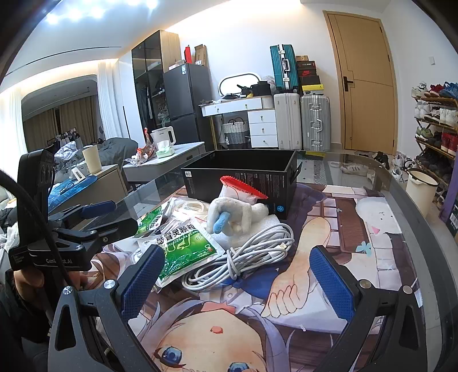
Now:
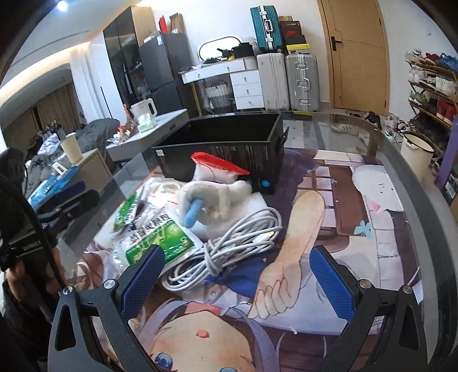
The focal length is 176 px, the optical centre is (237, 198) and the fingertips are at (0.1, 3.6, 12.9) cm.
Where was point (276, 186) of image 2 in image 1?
[288, 213]
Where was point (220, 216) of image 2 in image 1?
[241, 230]
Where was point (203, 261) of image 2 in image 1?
[223, 265]
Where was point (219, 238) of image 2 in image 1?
[239, 247]
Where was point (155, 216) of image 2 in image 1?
[182, 225]
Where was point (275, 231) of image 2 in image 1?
[288, 244]
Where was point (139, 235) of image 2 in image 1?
[165, 239]
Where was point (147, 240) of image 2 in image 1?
[173, 244]
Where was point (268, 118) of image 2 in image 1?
[284, 155]
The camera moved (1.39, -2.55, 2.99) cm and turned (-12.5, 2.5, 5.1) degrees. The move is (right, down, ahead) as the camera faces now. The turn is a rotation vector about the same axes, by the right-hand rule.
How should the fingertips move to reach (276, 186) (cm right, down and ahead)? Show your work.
Same point in image 1: (288, 213)
Lens distortion: small
Without the rotation = (288, 213) rotated by (12.5, -2.5, -5.1) degrees = (280, 170)
Disparity in y = 170 - 186 = -16 px
Pixels from centre = 170 - 198 = -28 px
Depth = (focal length * move down - pixels from centre * move ahead) / disparity = (176 * (-2.55) - (-28) * 2.99) / (-16) = (-448.8 - (-83.72)) / (-16) = -365.08 / (-16) = 22.8 cm
Right of the camera = (x - centre x) * depth / focal length = (276 - 237) * 22.8 / 176 = 5.1 cm
Down from the camera = (y - centre y) * depth / focal length = (186 - 198) * 22.8 / 176 = -1.6 cm
Offset = (right, down, depth) - fingertips = (5.1, -1.6, 22.8) - (0.1, 3.6, 12.9) = (5.0, -5.2, 9.9) cm
Would the fingertips close on that exact spot? no
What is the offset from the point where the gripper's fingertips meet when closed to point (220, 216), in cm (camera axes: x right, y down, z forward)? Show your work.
Same point in image 1: (241, 230)
Lens distortion: small
Without the rotation = (241, 230) rotated by (12.5, -2.5, -5.1) degrees = (234, 191)
Disparity in y = 191 - 216 = -25 px
Pixels from centre = 191 - 198 = -7 px
Depth = (focal length * move down - pixels from centre * move ahead) / disparity = (176 * (-2.55) - (-7) * 2.99) / (-25) = (-448.8 - (-20.93)) / (-25) = -427.87 / (-25) = 17.1 cm
Right of the camera = (x - centre x) * depth / focal length = (220 - 237) * 17.1 / 176 = -1.7 cm
Down from the camera = (y - centre y) * depth / focal length = (216 - 198) * 17.1 / 176 = 1.7 cm
Offset = (right, down, depth) - fingertips = (-1.7, 1.7, 17.1) - (0.1, 3.6, 12.9) = (-1.8, -1.9, 4.2) cm
Would the fingertips close on that exact spot? no
